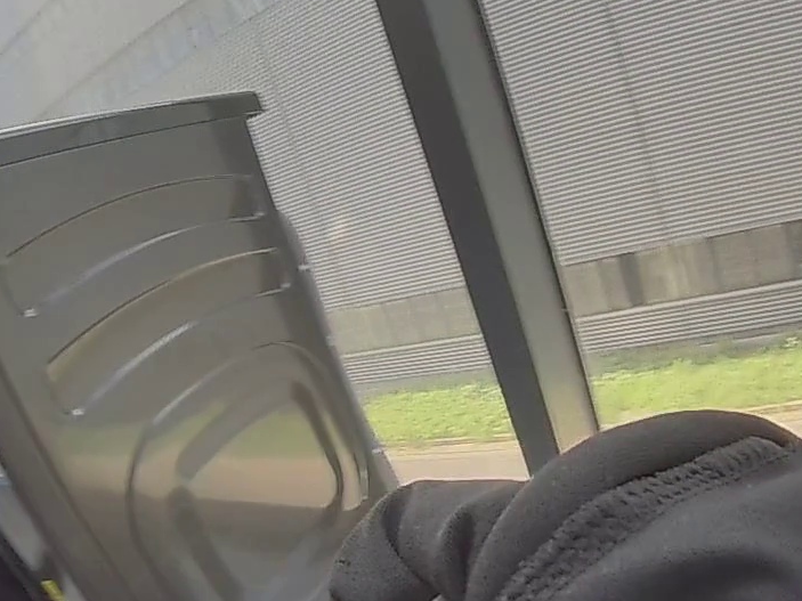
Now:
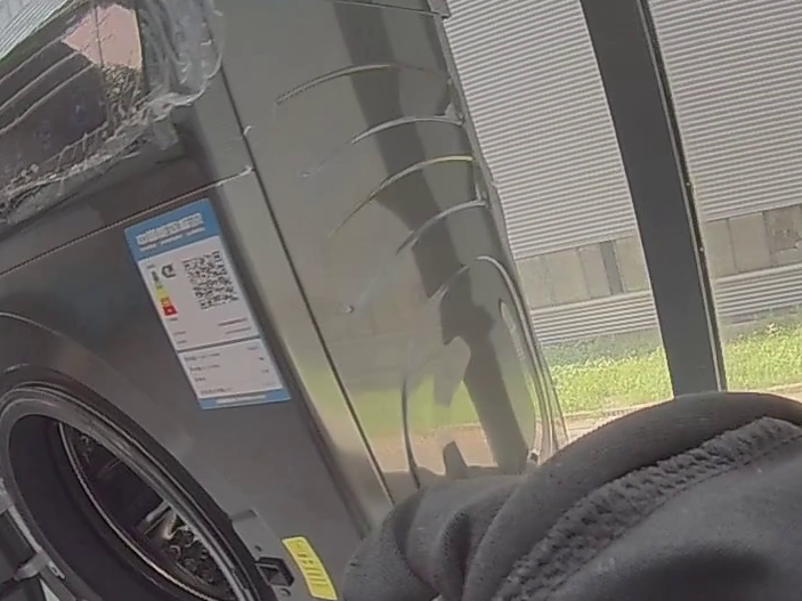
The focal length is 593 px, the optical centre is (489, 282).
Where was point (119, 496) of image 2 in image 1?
hidden
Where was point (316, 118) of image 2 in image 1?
[47, 264]
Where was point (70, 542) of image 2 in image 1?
out of view
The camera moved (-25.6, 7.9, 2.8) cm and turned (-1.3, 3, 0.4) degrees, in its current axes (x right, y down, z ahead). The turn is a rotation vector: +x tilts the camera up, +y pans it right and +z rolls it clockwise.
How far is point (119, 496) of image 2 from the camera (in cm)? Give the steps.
Same point in image 1: hidden, so can't triangulate
Depth ≈ 60.3 cm
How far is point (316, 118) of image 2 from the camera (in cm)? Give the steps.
Same point in image 1: (47, 264)
Lens distortion: too large to triangulate
Depth ≈ 34.5 cm
